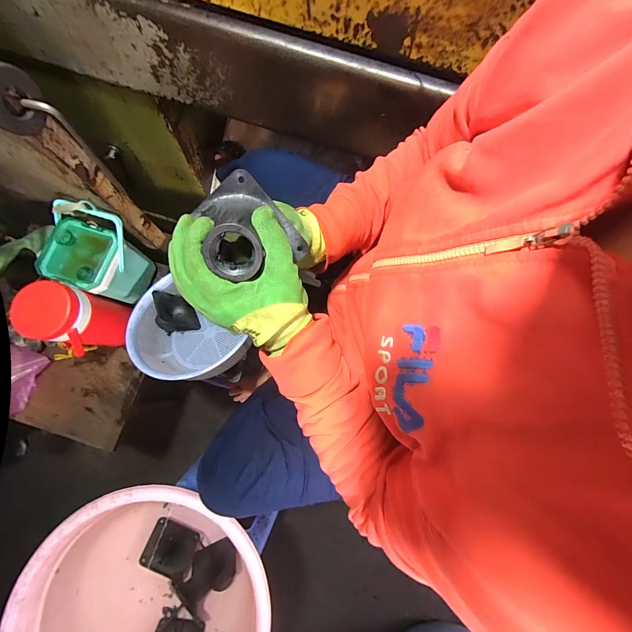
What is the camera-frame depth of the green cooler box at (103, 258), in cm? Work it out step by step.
Edge pixels: (48, 234), (156, 269)
Physical size across the view ≈ 24.0 cm
Apparent size = √((156 - 48)² + (269 - 234)²) = 114 px
Focal length ≈ 290 px
Depth = focal length × physical size / apparent size = 290 × 24.0 / 114 = 61.1 cm
